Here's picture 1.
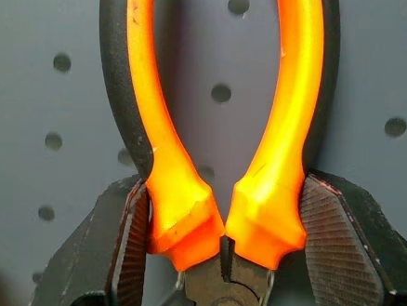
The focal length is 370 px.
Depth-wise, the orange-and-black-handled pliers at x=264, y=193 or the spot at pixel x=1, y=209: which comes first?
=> orange-and-black-handled pliers at x=264, y=193
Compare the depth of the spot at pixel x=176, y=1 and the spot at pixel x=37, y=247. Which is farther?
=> spot at pixel x=37, y=247
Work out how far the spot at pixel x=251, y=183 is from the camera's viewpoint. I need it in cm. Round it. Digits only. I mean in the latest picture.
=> 9
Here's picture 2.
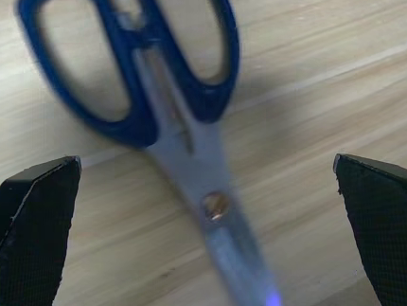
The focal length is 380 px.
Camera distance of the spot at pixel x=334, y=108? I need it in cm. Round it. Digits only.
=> 16
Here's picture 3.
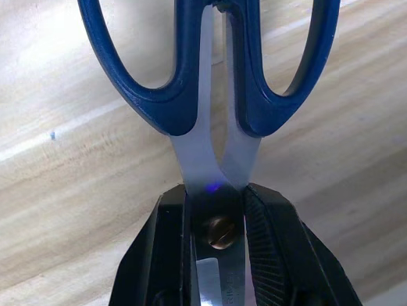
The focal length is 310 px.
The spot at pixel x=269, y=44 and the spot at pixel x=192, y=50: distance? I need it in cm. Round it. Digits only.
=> 9
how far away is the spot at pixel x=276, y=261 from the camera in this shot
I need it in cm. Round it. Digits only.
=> 7
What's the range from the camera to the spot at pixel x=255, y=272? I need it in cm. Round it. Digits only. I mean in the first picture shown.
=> 9
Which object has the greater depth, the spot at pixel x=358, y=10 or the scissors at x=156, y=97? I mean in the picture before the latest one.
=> spot at pixel x=358, y=10
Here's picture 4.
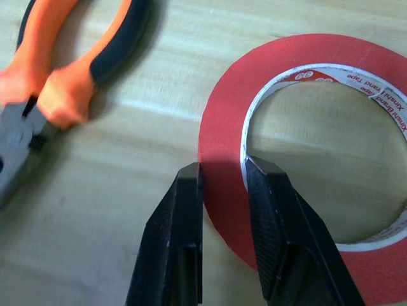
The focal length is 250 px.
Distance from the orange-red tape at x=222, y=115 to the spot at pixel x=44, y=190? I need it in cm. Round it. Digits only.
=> 8
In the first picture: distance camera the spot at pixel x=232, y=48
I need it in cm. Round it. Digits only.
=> 11
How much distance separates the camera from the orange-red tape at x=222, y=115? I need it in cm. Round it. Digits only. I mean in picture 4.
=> 10
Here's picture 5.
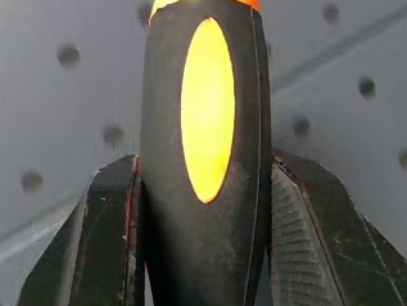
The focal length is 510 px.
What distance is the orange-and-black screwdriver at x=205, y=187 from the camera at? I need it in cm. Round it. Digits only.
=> 8
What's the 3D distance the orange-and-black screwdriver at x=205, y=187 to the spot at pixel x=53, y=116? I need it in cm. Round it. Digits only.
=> 6
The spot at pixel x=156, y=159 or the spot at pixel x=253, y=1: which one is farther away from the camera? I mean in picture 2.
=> spot at pixel x=253, y=1
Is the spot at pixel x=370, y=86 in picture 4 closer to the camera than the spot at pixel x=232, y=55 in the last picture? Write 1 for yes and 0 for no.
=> 0
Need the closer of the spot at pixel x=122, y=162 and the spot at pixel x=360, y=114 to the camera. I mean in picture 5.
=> spot at pixel x=122, y=162
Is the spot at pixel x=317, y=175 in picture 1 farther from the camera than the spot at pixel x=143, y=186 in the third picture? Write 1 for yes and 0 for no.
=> 0
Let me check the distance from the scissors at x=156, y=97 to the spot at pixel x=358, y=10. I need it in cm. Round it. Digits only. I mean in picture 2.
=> 11
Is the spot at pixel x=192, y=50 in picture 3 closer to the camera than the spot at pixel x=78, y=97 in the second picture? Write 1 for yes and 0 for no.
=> 1
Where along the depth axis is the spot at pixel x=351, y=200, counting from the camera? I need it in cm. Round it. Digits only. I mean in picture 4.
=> 10
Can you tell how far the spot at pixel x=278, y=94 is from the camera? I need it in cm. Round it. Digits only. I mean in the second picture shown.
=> 16
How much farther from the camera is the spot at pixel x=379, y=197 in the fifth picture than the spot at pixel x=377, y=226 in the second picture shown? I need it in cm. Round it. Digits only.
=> 7
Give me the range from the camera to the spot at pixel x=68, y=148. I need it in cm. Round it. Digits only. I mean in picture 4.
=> 11
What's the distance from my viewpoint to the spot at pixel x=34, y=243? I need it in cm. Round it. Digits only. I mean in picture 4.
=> 10
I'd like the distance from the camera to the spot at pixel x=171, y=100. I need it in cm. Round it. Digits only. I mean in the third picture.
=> 8
